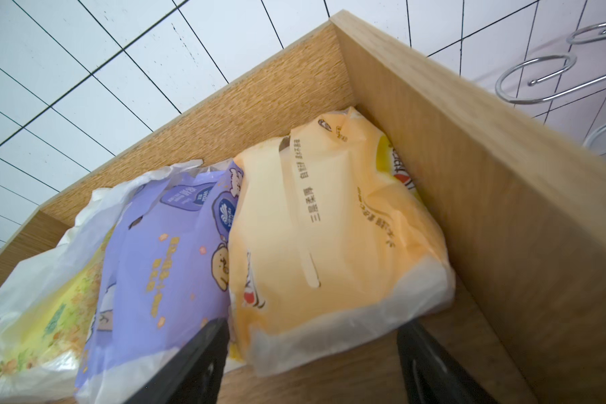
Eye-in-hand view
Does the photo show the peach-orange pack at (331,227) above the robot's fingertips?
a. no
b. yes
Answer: b.
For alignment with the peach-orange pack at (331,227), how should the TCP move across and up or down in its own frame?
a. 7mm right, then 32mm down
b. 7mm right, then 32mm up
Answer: b.
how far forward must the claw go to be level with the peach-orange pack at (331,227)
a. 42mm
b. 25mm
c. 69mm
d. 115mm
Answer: b.
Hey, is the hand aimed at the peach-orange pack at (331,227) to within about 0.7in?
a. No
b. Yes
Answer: a.
